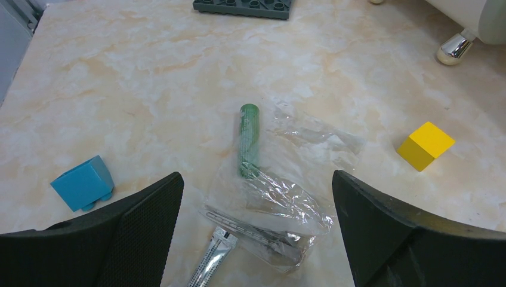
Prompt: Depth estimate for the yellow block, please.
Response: 197 mm

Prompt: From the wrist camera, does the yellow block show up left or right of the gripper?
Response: Right

